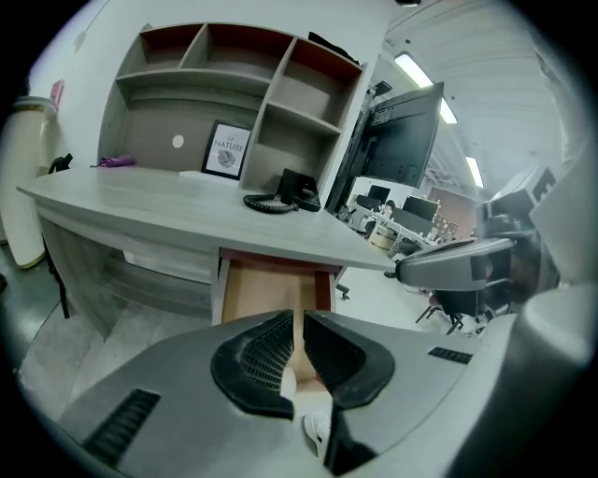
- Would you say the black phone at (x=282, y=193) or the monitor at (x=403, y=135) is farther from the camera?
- the monitor
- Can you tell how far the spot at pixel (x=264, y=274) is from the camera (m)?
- around 0.269 metres
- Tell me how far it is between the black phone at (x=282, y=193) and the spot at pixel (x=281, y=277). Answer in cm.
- around 22.3 centimetres
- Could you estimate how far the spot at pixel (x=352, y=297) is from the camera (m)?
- around 1.279 metres
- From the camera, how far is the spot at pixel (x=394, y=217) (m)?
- around 2.079 metres
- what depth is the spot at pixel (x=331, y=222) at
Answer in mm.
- around 363 millimetres
